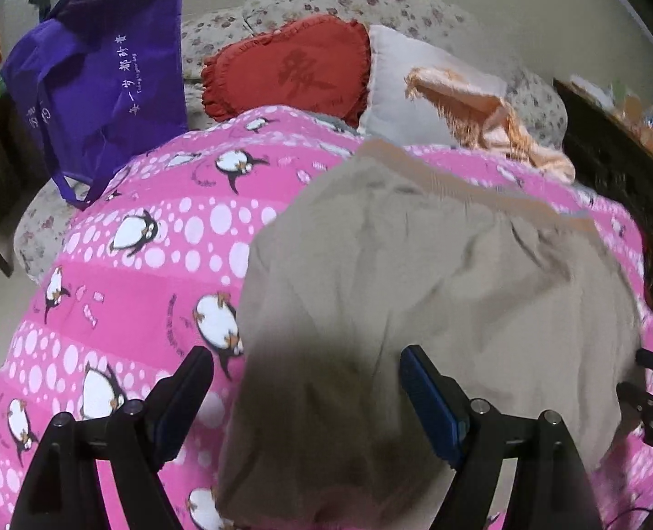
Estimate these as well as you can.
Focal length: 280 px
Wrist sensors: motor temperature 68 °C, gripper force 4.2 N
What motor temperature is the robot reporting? 68 °C
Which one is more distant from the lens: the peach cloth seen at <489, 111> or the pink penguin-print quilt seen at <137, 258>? peach cloth
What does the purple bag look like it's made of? It looks like a soft fabric, possibly a non-woven one.
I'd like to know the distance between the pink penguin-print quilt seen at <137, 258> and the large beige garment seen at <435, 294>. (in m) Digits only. 0.216
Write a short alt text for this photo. Robot grippers reach toward a beige garment spread over pink bedding on a floral sofa.
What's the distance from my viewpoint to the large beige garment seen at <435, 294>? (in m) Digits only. 0.159
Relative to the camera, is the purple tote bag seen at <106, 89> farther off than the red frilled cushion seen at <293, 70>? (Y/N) N.
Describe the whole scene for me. A beige garment lies on pink fabric printed with penguins and pale spots, with dark gripper jaws in the foreground. Behind it, a floral sofa holds a red cushion, a white one and a fringed peach cloth. A purple bag with white lettering sits at the upper left.
